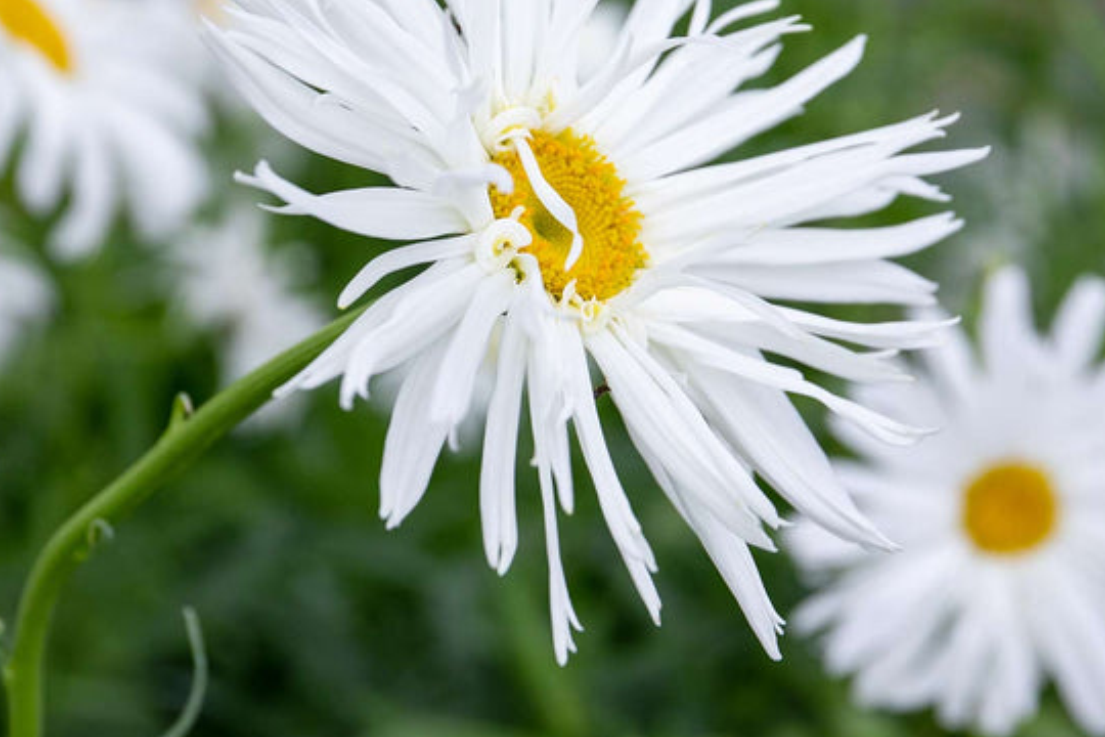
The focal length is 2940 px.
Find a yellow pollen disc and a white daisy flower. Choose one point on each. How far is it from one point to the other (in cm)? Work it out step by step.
Yellow pollen disc: pixel (590, 209), depth ≈ 33.3 cm
White daisy flower: pixel (576, 193), depth ≈ 33.3 cm
Offset in the image plane ≈ 0.2 cm
Depth offset = 33.3 - 33.3 = 0.0 cm
Straight-line distance = √(offset in the image plane² + depth offset²) = √(0.2² + 0.0²) = 0.2 cm
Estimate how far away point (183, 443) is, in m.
0.310
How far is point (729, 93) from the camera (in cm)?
34.8
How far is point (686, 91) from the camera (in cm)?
34.1
